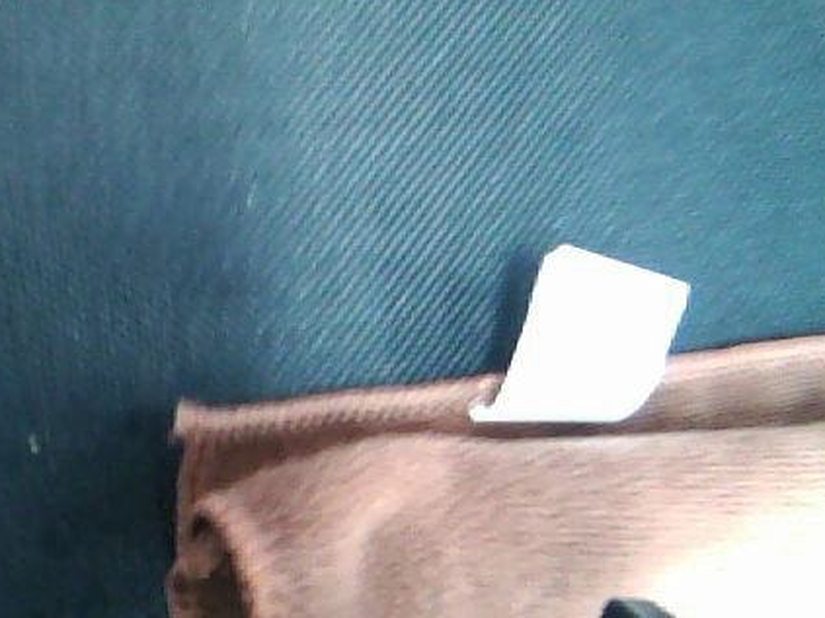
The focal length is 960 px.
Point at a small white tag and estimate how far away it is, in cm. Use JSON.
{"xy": [599, 326], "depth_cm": 17.4}
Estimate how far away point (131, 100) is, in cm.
15.4
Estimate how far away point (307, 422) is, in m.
0.158
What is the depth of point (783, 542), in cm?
17.7
